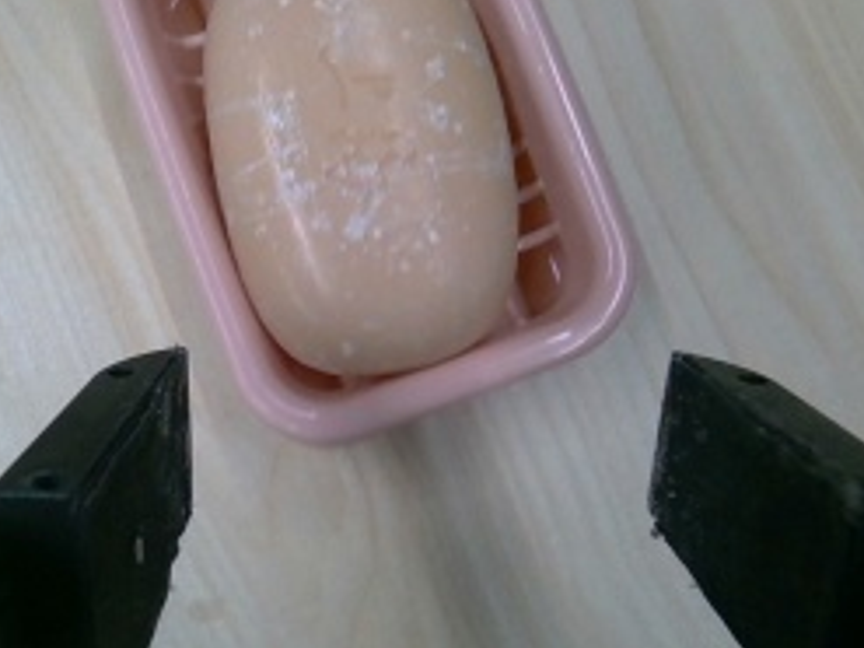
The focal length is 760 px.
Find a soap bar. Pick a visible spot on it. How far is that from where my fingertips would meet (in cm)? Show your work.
Where the fingertips would meet: at (408, 387), depth ≈ 11.2 cm
Soap bar: at (362, 159), depth ≈ 14.1 cm
Forward = object depth - fingertip depth = 14.1 - 11.2 = 2.9 cm
Right of the fingertips ≈ -0.6 cm
Down from the fingertips ≈ -4.0 cm
Total distance = √(forward² + right² + down²) = √(2.9² + (-0.6)² + (-4.0)²) = 5.0 cm
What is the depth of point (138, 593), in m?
0.078
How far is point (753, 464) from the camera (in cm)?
7.7
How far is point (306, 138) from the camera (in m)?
0.142
